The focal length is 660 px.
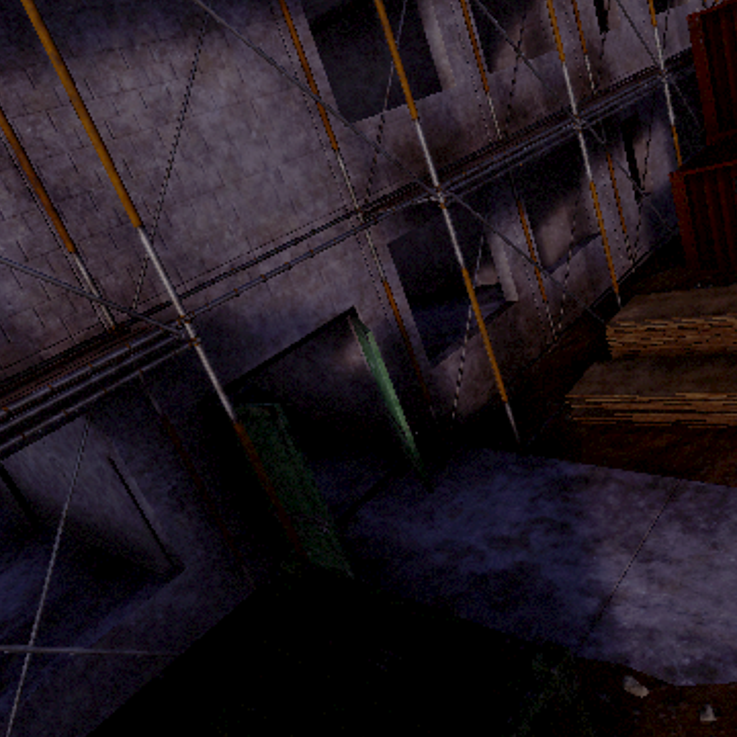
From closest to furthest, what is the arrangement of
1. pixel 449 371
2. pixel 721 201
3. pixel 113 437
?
1. pixel 113 437
2. pixel 449 371
3. pixel 721 201

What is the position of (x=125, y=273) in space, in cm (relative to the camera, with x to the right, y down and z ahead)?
(-268, -104, 744)

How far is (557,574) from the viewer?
288 inches

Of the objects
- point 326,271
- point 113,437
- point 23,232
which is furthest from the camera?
point 326,271

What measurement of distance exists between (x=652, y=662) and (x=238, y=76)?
26.7ft

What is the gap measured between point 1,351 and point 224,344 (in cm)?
247

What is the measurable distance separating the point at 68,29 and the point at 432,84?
11401 mm

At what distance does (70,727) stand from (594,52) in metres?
15.9

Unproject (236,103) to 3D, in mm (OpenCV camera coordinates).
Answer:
(-1642, -3312, 8485)

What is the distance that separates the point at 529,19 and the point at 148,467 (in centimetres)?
1272

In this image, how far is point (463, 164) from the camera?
10816mm

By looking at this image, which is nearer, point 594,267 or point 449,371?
point 449,371

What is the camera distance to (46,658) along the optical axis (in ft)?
29.8

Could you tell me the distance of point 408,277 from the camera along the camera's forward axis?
20486 millimetres

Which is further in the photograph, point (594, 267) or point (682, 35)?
point (682, 35)

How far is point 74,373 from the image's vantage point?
17.5 ft

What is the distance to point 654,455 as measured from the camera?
900cm

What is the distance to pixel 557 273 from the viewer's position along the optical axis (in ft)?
45.1

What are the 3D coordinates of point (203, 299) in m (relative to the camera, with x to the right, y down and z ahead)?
(-1.98, -0.81, 8.08)

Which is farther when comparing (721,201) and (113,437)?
(721,201)

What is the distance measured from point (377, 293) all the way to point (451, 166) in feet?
8.79

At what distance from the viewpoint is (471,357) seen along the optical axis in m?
11.7

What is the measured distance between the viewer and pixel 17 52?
6.78m
